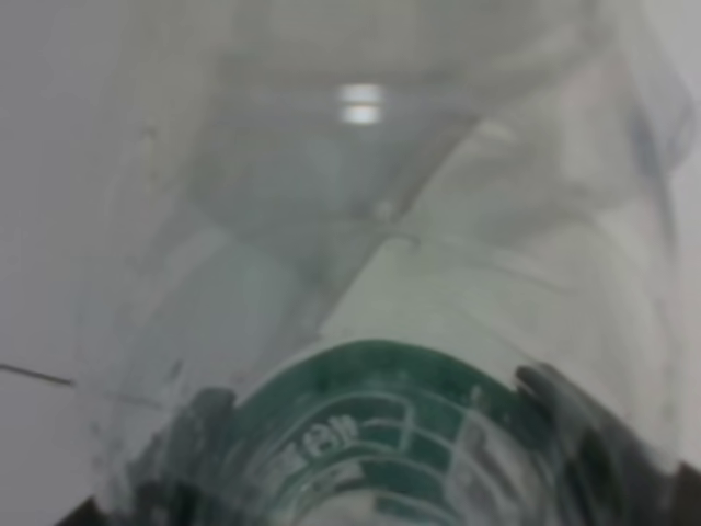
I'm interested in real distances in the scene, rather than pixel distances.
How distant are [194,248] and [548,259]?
0.16 metres

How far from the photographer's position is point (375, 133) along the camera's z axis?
0.31m

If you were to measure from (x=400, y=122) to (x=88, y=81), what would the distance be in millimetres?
145

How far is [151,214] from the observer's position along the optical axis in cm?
31.9

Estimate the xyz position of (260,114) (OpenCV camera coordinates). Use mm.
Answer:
(-43, -69, 320)

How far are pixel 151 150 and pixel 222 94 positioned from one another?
4.3cm

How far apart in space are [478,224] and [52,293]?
0.649 ft

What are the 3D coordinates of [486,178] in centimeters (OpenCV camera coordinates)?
(6.2, -3.6, 29.9)

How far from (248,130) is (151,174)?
51mm

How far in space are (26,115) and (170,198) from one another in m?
0.07

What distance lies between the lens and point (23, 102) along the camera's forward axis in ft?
1.00

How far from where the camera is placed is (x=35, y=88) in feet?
1.00

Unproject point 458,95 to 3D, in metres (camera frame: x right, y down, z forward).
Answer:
(0.050, -0.075, 0.307)

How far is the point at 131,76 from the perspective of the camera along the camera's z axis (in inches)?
12.46

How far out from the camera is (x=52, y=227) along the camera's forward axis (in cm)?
30.9

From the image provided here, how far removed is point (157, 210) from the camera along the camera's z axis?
12.60 inches

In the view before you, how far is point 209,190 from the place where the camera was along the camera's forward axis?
32.0 cm

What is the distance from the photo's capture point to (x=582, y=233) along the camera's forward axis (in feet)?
0.94
